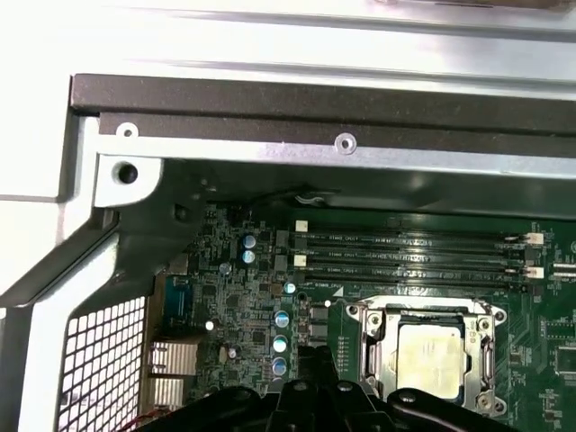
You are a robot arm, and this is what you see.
[INFO] range to the spot at column 266, row 411: 0.102 meters.
[INFO] range to the spot at column 495, row 311: 0.225 meters.
[INFO] range to the spot at column 508, row 140: 0.082 meters.
[INFO] range to the spot at column 46, row 279: 0.089 meters.
[INFO] range to the spot at column 130, row 301: 0.166 meters.
[INFO] range to the spot at column 325, row 396: 0.108 meters.
[INFO] the spot at column 145, row 145 distance from lens: 0.081 meters.
[INFO] line length the spot at column 130, row 301 to the spot at column 325, row 396: 0.105 meters.
